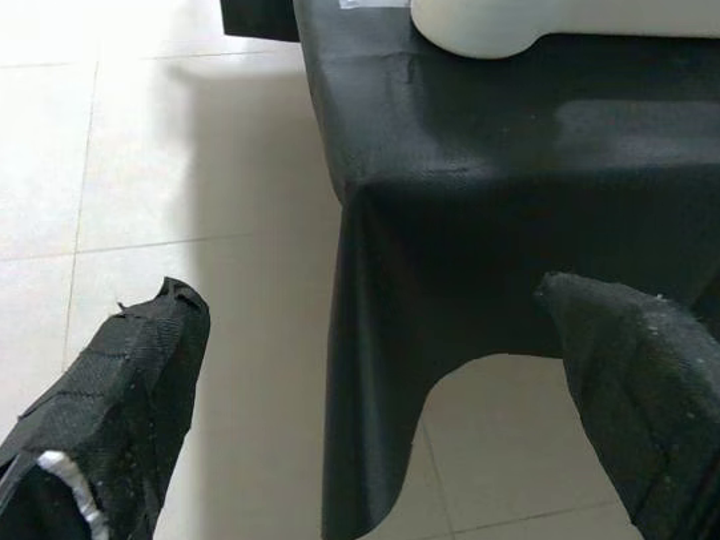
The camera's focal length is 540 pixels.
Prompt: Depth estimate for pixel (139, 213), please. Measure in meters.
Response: The distance from the camera to pixel (139, 213) is 0.956 m.

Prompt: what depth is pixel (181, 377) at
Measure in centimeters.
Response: In camera coordinates, pixel (181, 377) has a depth of 8.5 cm.

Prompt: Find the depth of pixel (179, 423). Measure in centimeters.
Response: From the viewpoint of this photo, pixel (179, 423) is 8.4 cm away.

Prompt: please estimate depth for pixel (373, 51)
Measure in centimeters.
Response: The depth of pixel (373, 51) is 28.2 cm.

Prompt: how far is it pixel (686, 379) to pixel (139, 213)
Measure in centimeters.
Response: Between pixel (686, 379) and pixel (139, 213), the distance is 99.6 cm.

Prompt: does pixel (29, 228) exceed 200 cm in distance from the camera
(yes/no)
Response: no

